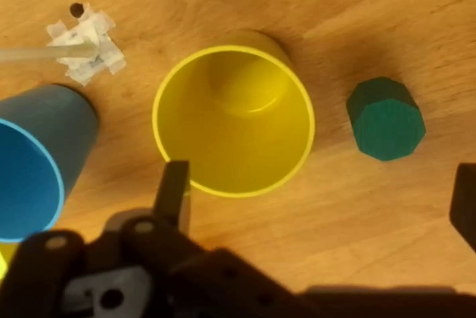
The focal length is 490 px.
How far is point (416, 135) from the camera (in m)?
0.270
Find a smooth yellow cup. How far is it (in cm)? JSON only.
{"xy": [233, 117], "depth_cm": 31.0}
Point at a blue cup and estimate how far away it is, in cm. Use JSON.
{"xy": [7, 153], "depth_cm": 32.5}
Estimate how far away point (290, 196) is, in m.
0.339
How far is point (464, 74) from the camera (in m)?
0.294
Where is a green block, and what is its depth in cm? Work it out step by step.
Position in the image: (387, 124)
Endpoints: (372, 79), (398, 158)
Apparent size = √((398 − 372)² + (158 − 79)²) = 83 px
Physical size ≈ 4.8 cm
Depth = focal length × physical size ÷ apparent size = 490 × 4.8 ÷ 83 = 28.3 cm
